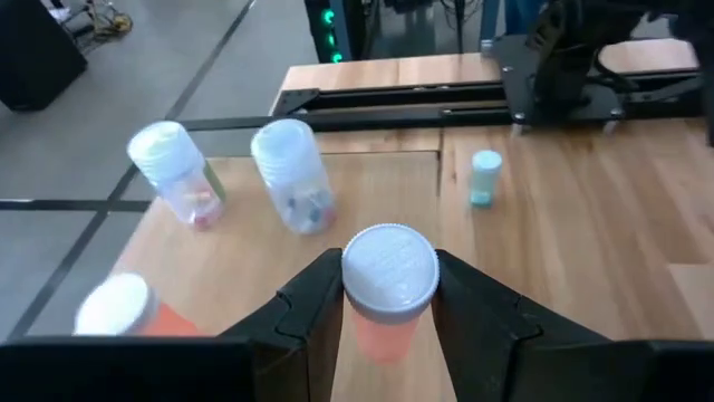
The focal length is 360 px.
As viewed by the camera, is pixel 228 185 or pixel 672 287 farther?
pixel 672 287

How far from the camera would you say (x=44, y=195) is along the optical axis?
1882mm

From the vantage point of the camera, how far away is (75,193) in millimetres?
1860

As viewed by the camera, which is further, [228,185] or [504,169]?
[504,169]

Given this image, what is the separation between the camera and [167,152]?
192 millimetres

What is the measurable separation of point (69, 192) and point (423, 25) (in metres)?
2.269

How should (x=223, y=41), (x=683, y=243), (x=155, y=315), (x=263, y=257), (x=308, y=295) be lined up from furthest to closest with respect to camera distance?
(x=223, y=41) → (x=683, y=243) → (x=263, y=257) → (x=155, y=315) → (x=308, y=295)

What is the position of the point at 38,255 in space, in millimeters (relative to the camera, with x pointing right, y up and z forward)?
(-1453, -230, 1618)

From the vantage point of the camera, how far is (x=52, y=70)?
2.506m

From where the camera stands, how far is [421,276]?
94 millimetres

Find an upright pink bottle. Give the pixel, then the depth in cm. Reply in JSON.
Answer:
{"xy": [386, 293], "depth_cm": 9.2}

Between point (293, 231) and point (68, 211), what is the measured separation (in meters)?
2.103

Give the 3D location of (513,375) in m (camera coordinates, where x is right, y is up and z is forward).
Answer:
(0.026, -0.029, 0.061)

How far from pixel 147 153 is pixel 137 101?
266.9 centimetres

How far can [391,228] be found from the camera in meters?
0.104

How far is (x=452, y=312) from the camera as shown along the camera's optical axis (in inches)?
3.37

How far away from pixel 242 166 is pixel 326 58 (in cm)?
178.5

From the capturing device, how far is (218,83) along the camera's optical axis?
237.8 centimetres
